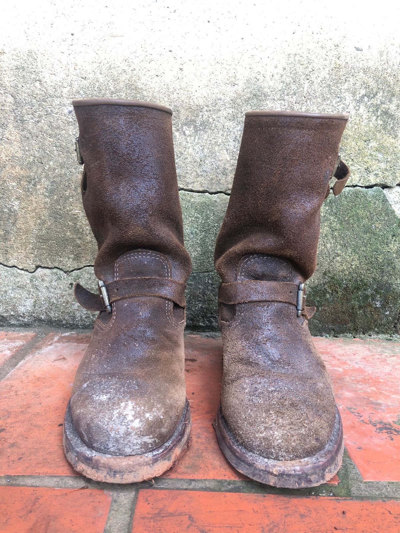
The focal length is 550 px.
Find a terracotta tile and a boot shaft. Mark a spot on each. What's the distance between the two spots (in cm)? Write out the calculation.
Terracotta tile: at (204, 413), depth ~ 58.5 cm
Boot shaft: at (130, 182), depth ~ 57.8 cm
Difference in the image plane ~ 25.6 cm
Depth difference = 58.5 - 57.8 = 0.7 cm
Distance = sqrt(difference in the image plane**2 + depth difference**2) = sqrt(25.6**2 + 0.7**2) = 25.6 cm
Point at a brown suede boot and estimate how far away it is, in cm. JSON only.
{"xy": [129, 299], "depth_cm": 59.7}
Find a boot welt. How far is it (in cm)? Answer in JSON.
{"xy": [283, 468], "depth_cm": 48.3}
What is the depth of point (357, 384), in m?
0.661
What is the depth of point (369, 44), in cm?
74.9
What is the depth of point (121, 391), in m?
0.518
